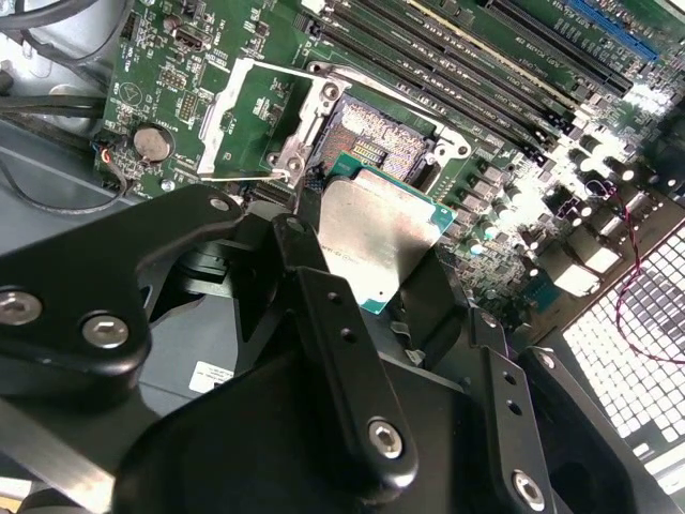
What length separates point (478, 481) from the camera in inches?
2.84

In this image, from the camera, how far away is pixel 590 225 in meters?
0.266

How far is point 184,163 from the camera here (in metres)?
0.252

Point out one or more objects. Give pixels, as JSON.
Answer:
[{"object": "cpu cover", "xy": [222, 117]}]

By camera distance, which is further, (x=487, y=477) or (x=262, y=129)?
(x=262, y=129)

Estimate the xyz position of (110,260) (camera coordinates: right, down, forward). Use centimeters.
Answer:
(-4.0, 0.1, 7.3)

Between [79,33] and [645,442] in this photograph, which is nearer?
[645,442]

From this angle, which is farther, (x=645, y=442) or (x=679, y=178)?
(x=679, y=178)

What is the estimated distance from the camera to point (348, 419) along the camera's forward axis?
0.206 feet

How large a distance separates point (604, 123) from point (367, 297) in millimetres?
181

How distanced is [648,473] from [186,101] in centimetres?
24.5

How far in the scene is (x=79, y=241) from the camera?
7.4 cm

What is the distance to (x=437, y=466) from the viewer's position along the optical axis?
2.89 inches

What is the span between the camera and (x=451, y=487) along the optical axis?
71 millimetres

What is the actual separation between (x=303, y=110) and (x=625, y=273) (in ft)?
0.683

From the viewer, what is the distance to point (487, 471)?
72 mm

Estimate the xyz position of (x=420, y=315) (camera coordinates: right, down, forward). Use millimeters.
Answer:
(26, 20, 141)

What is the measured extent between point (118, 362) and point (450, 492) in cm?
5.6
